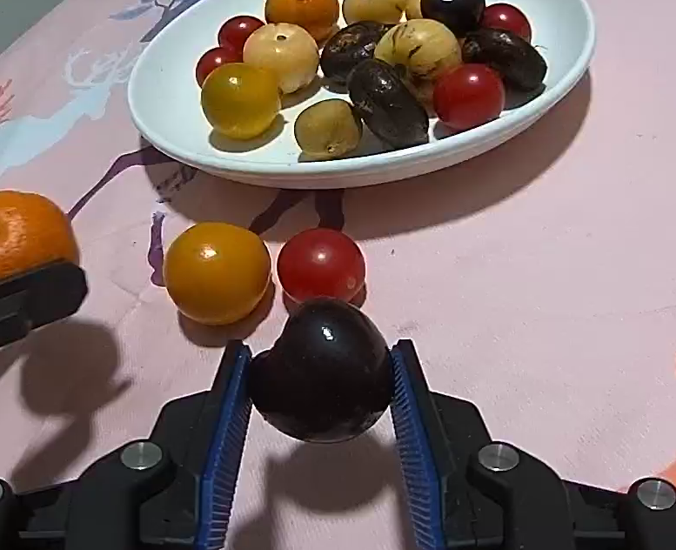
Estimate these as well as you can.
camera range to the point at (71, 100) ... 35.3 cm
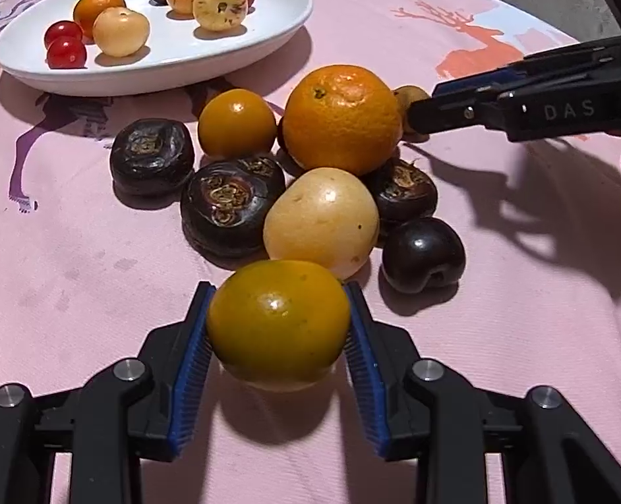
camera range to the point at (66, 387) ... 11.7 cm
